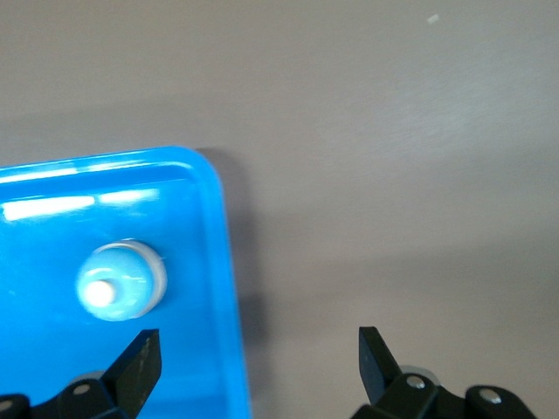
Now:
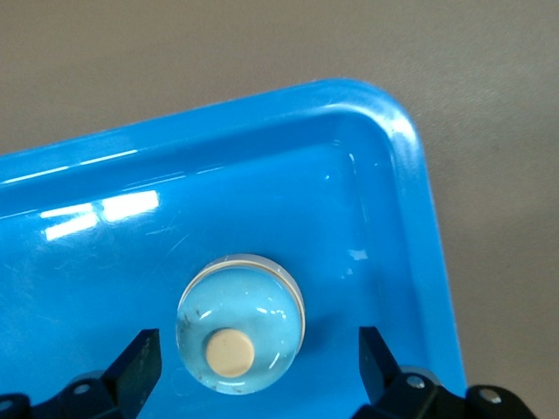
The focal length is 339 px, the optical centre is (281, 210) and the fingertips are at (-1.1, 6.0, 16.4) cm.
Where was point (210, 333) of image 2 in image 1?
[93, 282]
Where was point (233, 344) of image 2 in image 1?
[104, 289]
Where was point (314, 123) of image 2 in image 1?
[163, 169]
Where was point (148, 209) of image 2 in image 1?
[76, 207]
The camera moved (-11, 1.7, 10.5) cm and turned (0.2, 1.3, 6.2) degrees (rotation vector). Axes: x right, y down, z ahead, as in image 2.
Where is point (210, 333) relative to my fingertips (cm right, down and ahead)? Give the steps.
In image 1: (93, 282)
Lens distortion: small
Corrected for the turn = (93, 282) rotated by (-0.2, -1.3, -6.2) degrees = (92, 305)
Shift in x = 92 − 210 = -118 px
Pixels from centre = 92 − 281 = -189 px
Depth = (focal length × move right − pixels from centre × move ahead) / shift = (339 × (-11) − (-189) × 10.5) / (-118) = (-3729 − (-1984.5)) / (-118) = -1744.5 / (-118) = 14.8 cm
Right of the camera = (x − centre x) × depth / focal length = (210 − 281) × 14.8 / 339 = -3.1 cm
Down from the camera = (y − centre y) × depth / focal length = (333 − 210) × 14.8 / 339 = 5.4 cm
Offset = (right, down, depth) − fingertips = (-3.1, 5.4, 14.8) − (-1.1, 6.0, 16.4) = (-2.0, -0.6, -1.6) cm
Between the fingers? maybe
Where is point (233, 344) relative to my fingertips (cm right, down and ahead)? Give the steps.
In image 1: (104, 289)
Lens distortion: small
Corrected for the turn = (104, 289) rotated by (-0.2, -1.3, -6.2) degrees = (104, 311)
Shift in x = 104 − 233 = -129 px
Pixels from centre = 104 − 281 = -177 px
Depth = (focal length × move right − pixels from centre × move ahead) / shift = (339 × (-11) − (-177) × 10.5) / (-129) = (-3729 − (-1858.5)) / (-129) = -1870.5 / (-129) = 14.5 cm
Right of the camera = (x − centre x) × depth / focal length = (233 − 281) × 14.5 / 339 = -2.1 cm
Down from the camera = (y − centre y) × depth / focal length = (344 − 210) × 14.5 / 339 = 5.7 cm
Offset = (right, down, depth) − fingertips = (-2.1, 5.7, 14.5) − (-1.1, 6.0, 16.4) = (-1.0, -0.3, -1.9) cm
Between the fingers? yes
